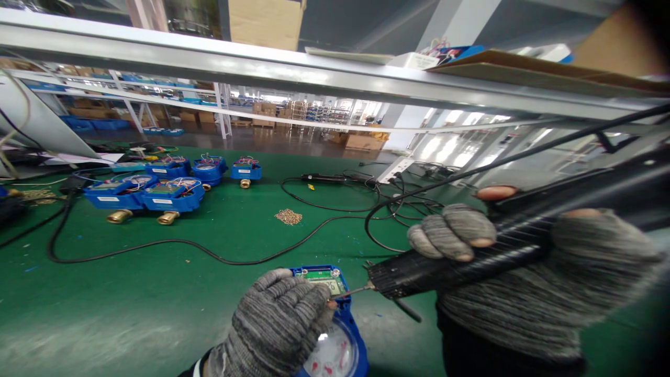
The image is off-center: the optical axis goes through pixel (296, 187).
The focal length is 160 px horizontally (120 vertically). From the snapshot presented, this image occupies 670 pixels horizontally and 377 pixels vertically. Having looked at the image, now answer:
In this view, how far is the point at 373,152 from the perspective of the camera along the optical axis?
19.083ft

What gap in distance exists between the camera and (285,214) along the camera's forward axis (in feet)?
1.671

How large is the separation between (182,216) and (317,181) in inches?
21.98

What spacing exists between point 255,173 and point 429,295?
1.992ft

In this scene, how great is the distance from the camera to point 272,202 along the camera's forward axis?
577 millimetres

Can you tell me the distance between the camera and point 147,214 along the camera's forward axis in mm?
475

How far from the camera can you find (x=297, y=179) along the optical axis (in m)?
0.752

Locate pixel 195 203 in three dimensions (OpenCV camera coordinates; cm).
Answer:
(-27.1, 5.7, 43.6)

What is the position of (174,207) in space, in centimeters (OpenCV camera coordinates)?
(-31.0, 6.7, 41.4)

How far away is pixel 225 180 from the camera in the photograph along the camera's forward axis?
738 mm

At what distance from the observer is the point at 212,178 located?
59.7 centimetres

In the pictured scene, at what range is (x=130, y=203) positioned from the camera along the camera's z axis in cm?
41.8

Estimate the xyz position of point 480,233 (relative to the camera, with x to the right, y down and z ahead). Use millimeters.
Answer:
(116, 38, 102)

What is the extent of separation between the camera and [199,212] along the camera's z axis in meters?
0.495
